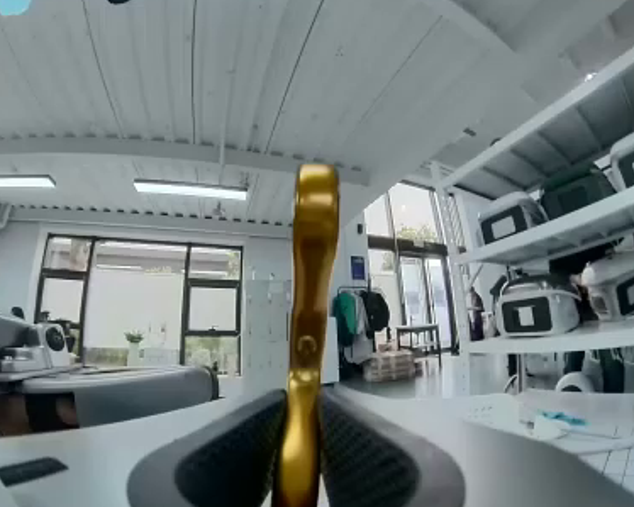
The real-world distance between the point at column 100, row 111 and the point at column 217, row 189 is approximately 1.2 meters.
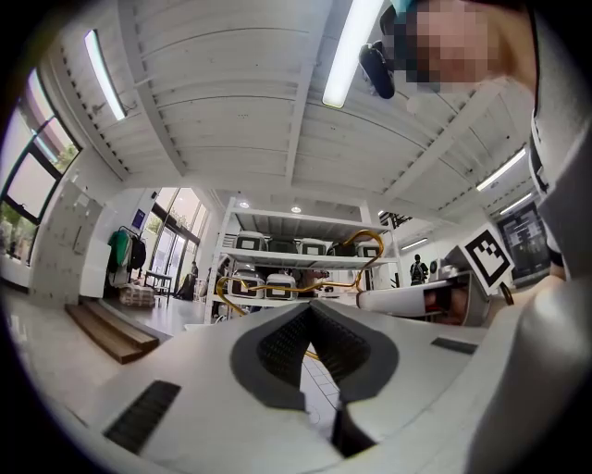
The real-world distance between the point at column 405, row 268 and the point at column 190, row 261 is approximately 8.8 meters.
